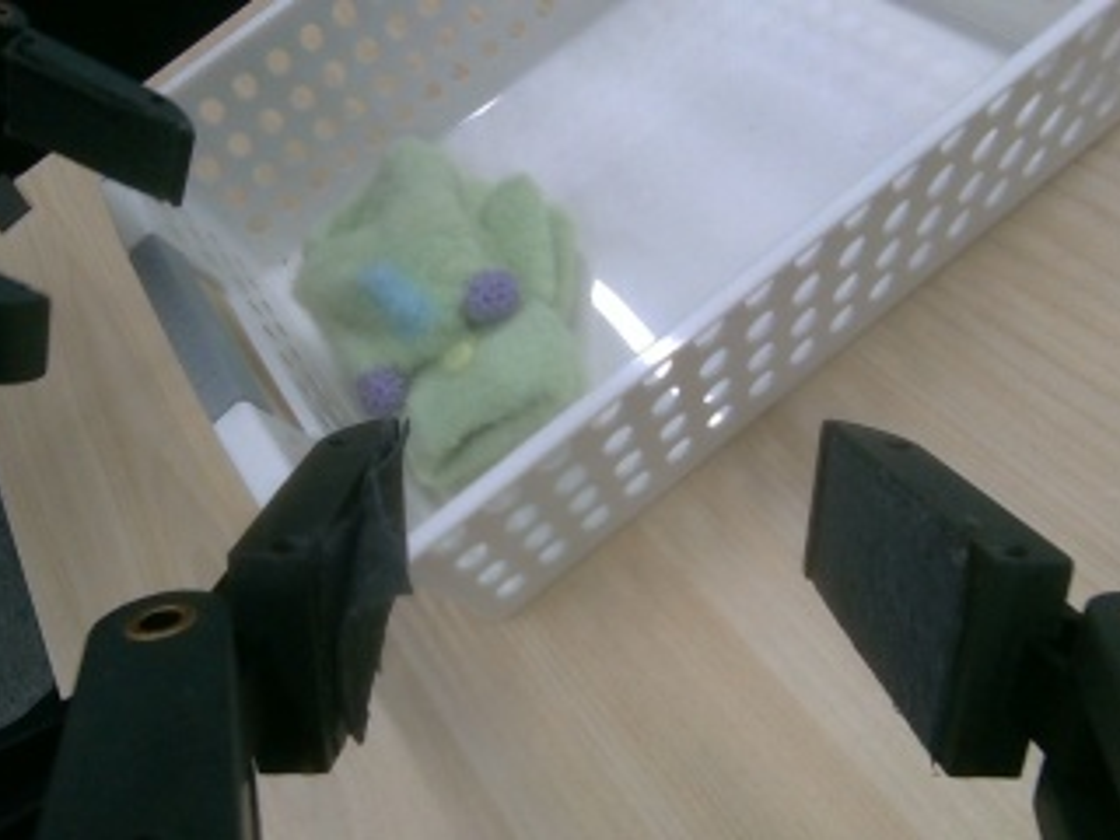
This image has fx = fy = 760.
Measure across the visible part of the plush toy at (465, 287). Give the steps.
Real span ≈ 9.0 cm
Edge pixels: (348, 380), (560, 213)
Span in the image = √((560 - 348)² + (380 - 213)²) = 270 px
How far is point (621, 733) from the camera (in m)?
0.20
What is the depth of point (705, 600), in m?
0.21
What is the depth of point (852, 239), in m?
0.17
